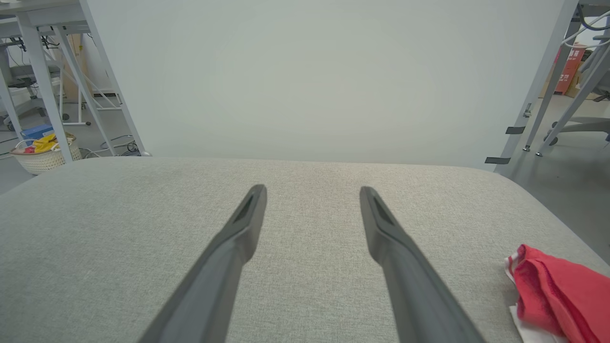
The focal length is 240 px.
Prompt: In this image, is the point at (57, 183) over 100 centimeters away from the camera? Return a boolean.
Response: False

